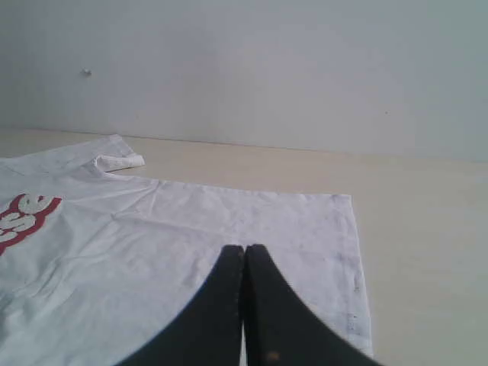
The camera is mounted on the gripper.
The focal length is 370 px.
Operator: How far must the fingertips go to be at the cloth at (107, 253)?
Robot: approx. 0.361 metres
